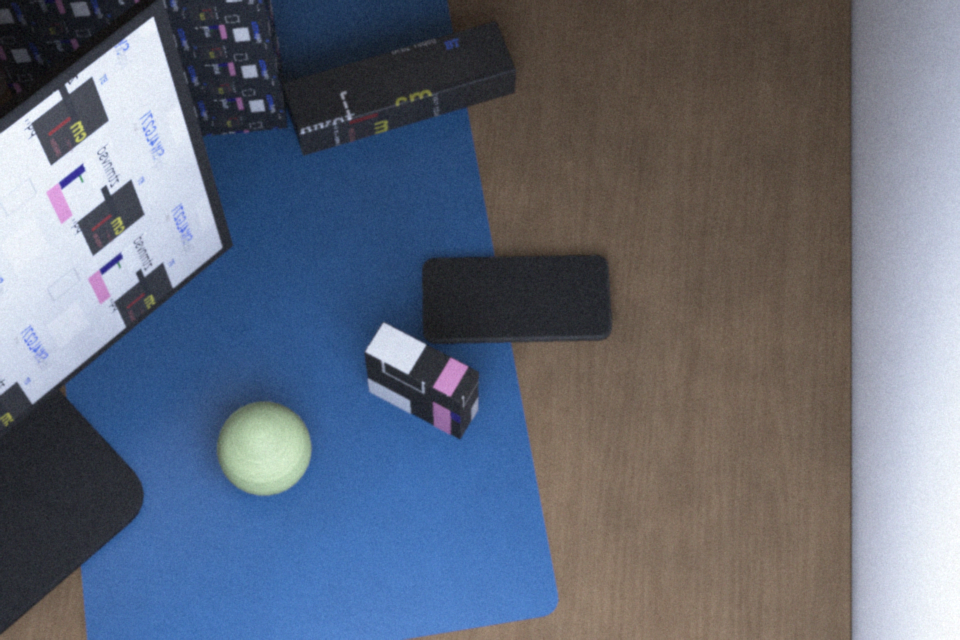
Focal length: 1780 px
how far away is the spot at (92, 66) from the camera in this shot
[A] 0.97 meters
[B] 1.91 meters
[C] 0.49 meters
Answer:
A
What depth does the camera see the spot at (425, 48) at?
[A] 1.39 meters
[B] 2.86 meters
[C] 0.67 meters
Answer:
A
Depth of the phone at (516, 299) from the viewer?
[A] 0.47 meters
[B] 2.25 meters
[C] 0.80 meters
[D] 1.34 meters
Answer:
D
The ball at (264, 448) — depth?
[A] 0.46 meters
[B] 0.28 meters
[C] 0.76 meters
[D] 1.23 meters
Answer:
D
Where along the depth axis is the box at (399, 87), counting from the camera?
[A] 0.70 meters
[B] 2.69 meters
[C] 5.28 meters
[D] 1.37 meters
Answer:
D
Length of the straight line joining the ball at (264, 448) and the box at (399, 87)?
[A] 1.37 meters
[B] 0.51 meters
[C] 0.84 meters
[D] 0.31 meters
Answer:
D
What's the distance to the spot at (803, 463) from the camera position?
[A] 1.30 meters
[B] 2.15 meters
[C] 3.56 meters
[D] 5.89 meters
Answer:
A
